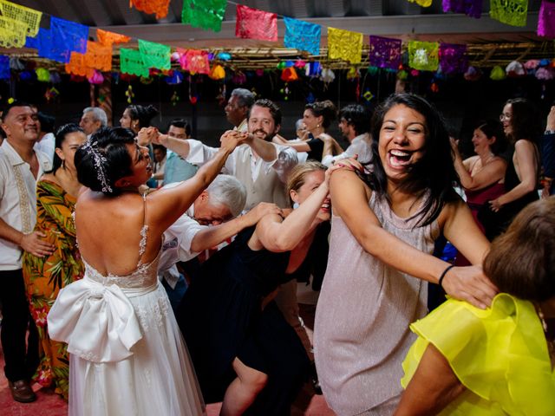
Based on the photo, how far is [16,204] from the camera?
9.13 ft

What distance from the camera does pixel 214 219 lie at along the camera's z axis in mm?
2279

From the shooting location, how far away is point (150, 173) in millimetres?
1968

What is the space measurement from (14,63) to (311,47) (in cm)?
564

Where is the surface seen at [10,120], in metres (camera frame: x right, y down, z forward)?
(-1.45, -0.48, 2.90)

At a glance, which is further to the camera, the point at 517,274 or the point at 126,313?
the point at 126,313

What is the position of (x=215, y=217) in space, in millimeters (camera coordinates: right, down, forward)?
(-265, 43, 2273)

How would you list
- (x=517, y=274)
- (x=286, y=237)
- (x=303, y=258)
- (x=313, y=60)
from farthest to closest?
(x=313, y=60), (x=303, y=258), (x=286, y=237), (x=517, y=274)

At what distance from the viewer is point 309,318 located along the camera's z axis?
3.98 meters

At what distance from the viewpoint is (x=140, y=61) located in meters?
6.45

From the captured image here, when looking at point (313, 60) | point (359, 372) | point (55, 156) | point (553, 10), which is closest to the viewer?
point (359, 372)

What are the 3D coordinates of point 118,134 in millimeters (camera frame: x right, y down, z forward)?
(-540, -249, 1805)

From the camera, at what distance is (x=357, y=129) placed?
14.3ft

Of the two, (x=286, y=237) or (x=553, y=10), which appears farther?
(x=553, y=10)

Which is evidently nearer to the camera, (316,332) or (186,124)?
(316,332)

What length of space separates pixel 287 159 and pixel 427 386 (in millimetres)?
2328

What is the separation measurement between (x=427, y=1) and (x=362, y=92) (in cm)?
507

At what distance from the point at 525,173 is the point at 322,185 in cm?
241

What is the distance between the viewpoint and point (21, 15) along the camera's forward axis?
13.8 feet

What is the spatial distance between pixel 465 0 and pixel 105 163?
12.5 feet

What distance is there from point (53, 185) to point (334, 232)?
1.68m

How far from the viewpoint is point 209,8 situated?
4426mm

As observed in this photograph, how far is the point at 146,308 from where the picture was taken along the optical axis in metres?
1.83
